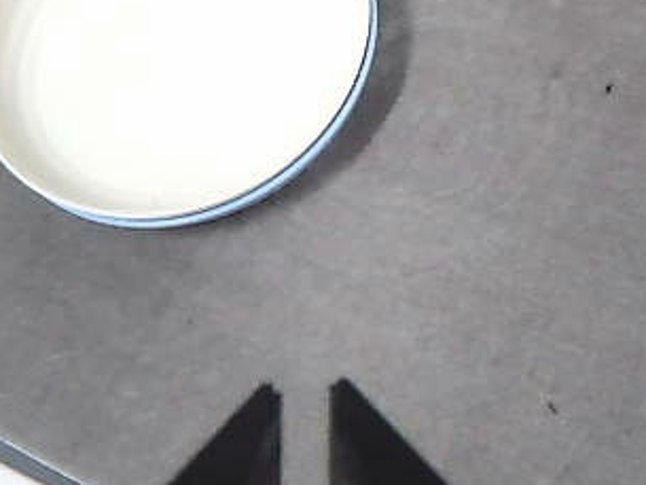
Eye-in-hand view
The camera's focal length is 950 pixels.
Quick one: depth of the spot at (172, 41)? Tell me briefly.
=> It's roughly 0.482m from the lens.
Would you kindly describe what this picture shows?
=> A white dish with a blue rim sits at the top left of a mottled grey surface, with two dark gripper fingers at the bottom edge and a couple of small dark specks on the right.
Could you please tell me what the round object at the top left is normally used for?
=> Holding or serving food
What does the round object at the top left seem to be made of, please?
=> It seems to be made of glazed ceramic or enamel-coated metal.
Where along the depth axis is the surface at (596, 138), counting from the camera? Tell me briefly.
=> It's 0.422m away.
